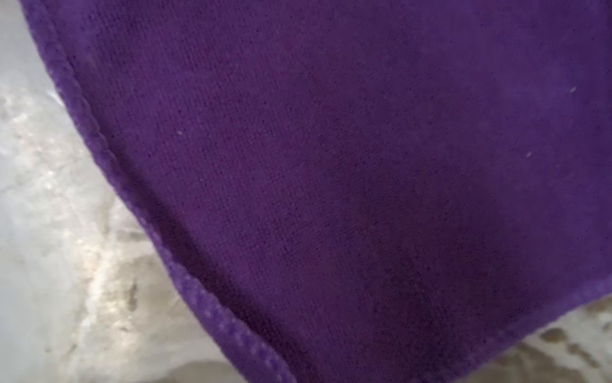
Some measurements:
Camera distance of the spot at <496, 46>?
0.115 m
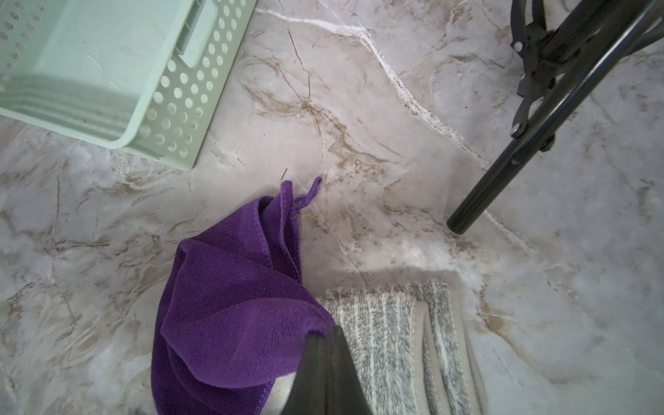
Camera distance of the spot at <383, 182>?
0.224 m
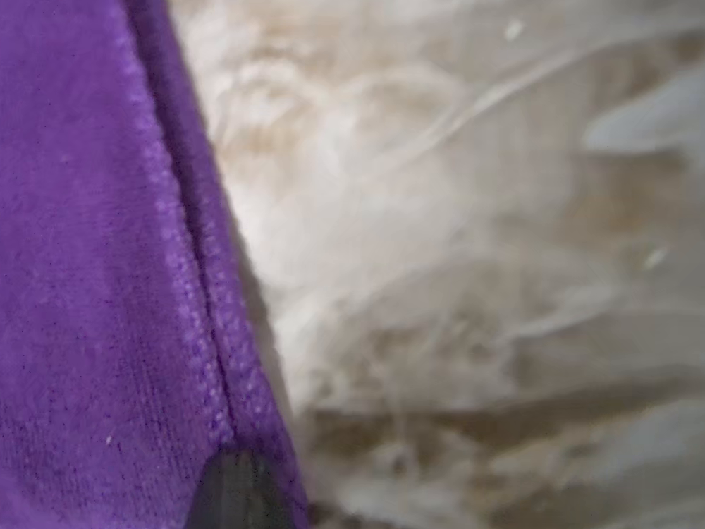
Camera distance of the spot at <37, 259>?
0.088 m
